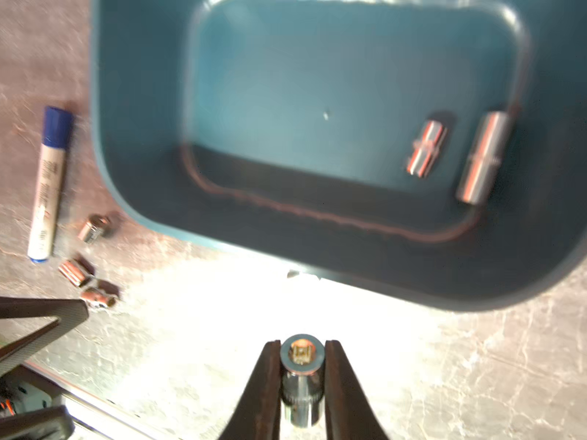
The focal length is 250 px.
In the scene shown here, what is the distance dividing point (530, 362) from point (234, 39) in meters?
0.295

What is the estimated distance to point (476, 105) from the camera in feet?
0.476

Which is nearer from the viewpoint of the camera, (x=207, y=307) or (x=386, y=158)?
(x=386, y=158)

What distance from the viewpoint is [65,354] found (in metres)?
0.288

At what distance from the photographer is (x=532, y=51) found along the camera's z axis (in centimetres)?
13.1

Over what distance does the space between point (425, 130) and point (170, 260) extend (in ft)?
0.736

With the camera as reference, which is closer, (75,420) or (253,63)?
(253,63)

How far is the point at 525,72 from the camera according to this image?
0.134 metres

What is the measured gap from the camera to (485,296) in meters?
0.107

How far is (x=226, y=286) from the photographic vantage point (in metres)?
0.218

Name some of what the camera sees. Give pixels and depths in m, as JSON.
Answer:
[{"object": "socket", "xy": [302, 374], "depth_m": 0.081}]

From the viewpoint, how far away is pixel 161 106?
17.6 centimetres

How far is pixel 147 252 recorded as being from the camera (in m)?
0.234

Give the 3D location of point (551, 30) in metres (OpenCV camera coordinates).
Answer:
(0.134, -0.092, 0.123)

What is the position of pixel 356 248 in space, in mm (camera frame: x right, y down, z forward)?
(39, 16, 149)

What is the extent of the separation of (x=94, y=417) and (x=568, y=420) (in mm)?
443

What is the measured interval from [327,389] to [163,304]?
21.2 centimetres

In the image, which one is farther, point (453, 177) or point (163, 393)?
point (163, 393)
